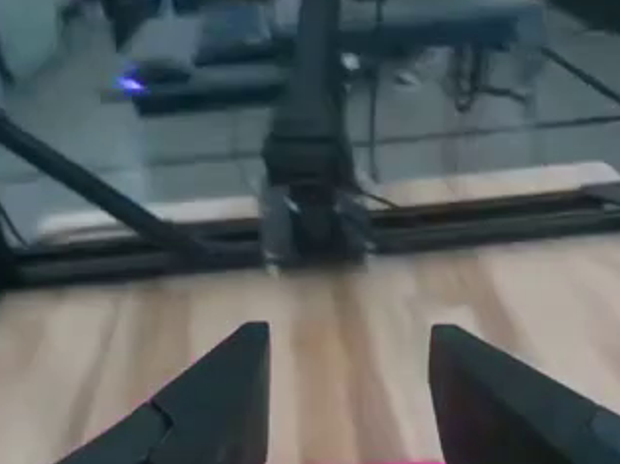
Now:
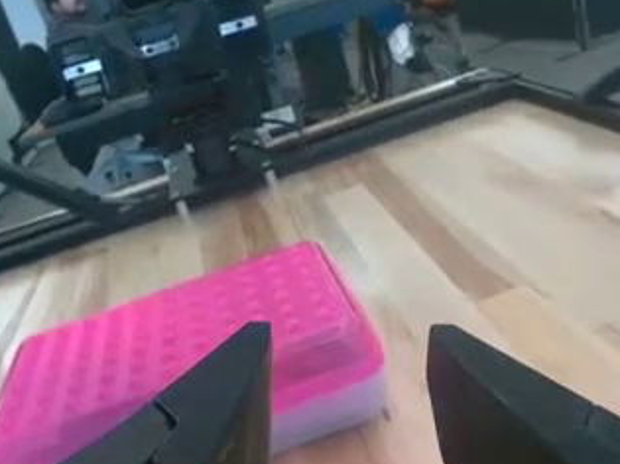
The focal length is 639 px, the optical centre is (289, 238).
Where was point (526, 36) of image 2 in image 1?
[613, 29]
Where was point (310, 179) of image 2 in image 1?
[410, 273]
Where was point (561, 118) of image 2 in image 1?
out of view
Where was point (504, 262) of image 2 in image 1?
out of view
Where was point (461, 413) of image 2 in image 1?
on the gripper
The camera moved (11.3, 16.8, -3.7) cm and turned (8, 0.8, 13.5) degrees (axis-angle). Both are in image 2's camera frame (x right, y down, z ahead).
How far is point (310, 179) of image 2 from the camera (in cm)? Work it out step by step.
Match in image 1: (410, 273)
Lens distortion: small
Corrected for the turn = (410, 273) rotated by (-8, -0.8, -13.5) degrees = (418, 334)
Parallax in y = 334 - 179 = 155 px
Pixels from centre = 334 - 238 = 96 px
Depth = (focal length * move down - pixels from centre * move ahead) / parallax = (639 * 16.8 - 96 * (-3.7)) / 155 = (10735.2 - (-355.2)) / 155 = 11090.4 / 155 = 71.6 cm
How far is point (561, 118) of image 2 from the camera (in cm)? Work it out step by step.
Match in image 1: out of view, so can't triangulate
Depth by eye ~ 65.7 cm
